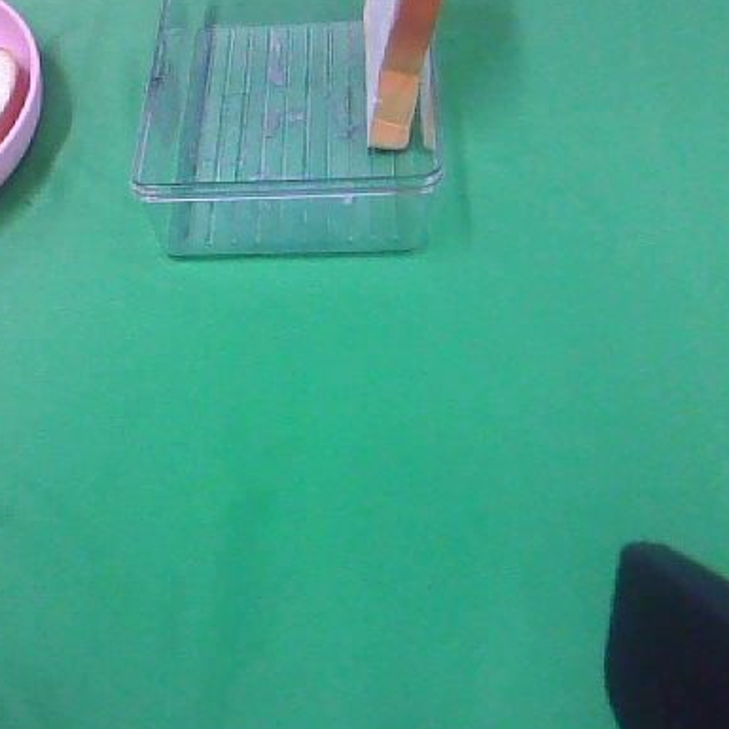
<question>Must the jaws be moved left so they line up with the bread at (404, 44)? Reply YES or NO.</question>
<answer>NO</answer>
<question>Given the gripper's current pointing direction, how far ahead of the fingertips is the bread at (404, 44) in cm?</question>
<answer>It's 33.0 centimeters.</answer>
